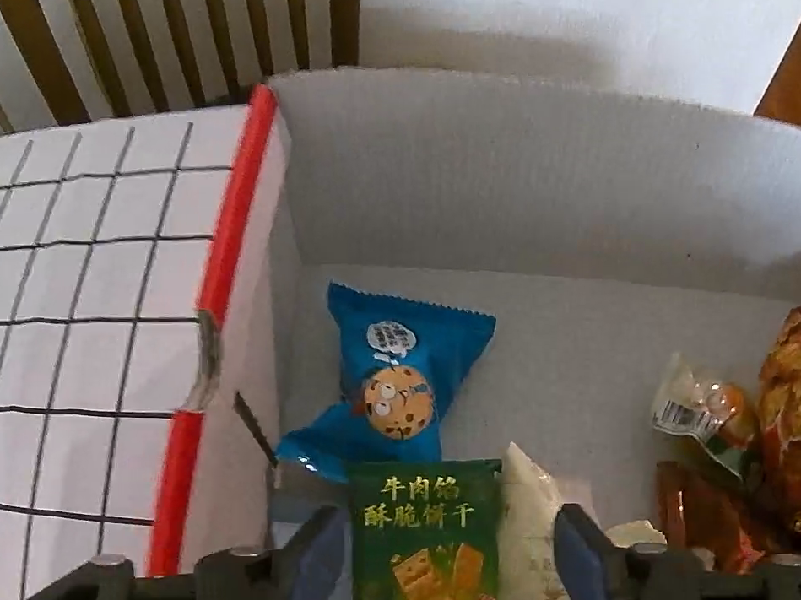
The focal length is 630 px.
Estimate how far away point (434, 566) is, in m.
0.197
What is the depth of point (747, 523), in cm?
21.5
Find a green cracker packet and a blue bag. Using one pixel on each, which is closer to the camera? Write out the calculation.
Green cracker packet: pixel (424, 521), depth ~ 20.2 cm
Blue bag: pixel (406, 357), depth ~ 23.0 cm
Depths: 20.2 < 23.0
Answer: green cracker packet
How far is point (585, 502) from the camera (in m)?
0.250
